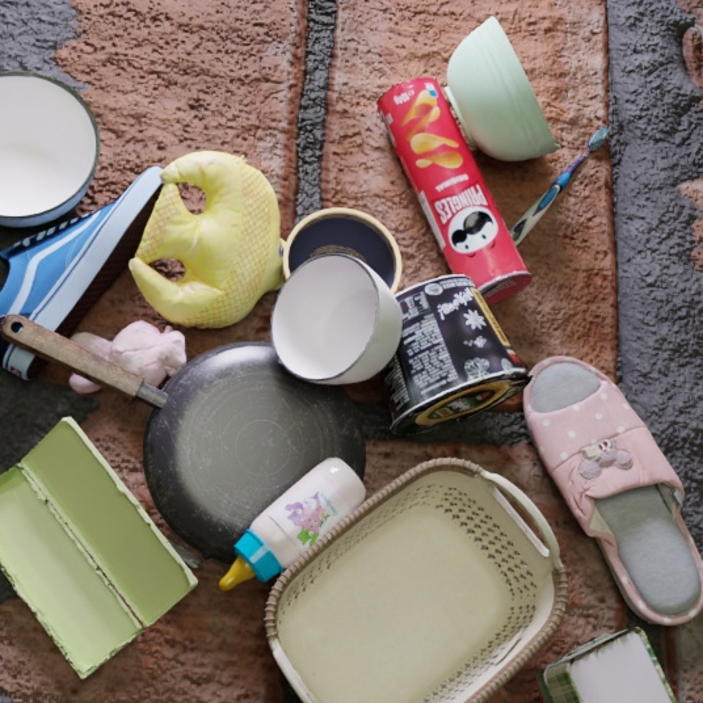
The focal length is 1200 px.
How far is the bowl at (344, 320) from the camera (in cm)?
105.5
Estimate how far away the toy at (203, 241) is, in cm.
113.2
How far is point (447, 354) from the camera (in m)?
1.047
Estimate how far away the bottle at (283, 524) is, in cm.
100.9
